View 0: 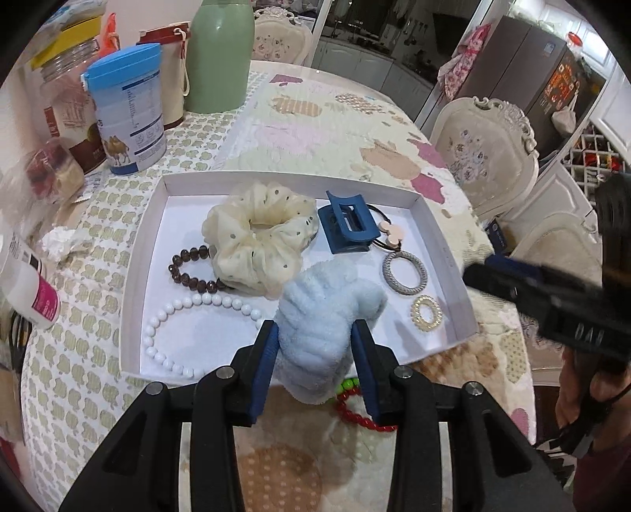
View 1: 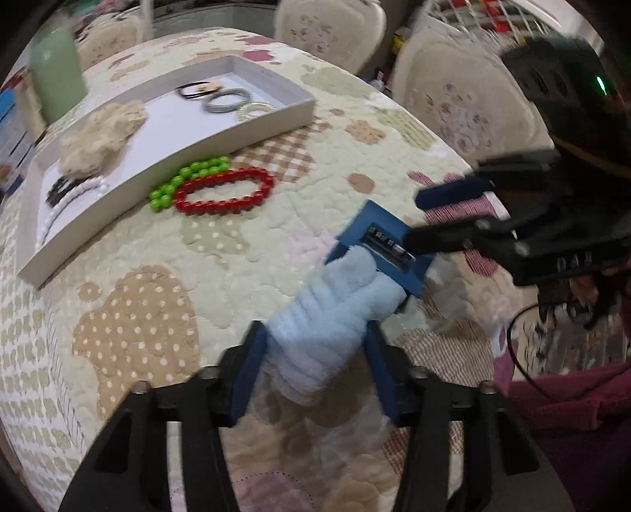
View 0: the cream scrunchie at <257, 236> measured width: 0.093 m
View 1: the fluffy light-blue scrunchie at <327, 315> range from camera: 0.110 m
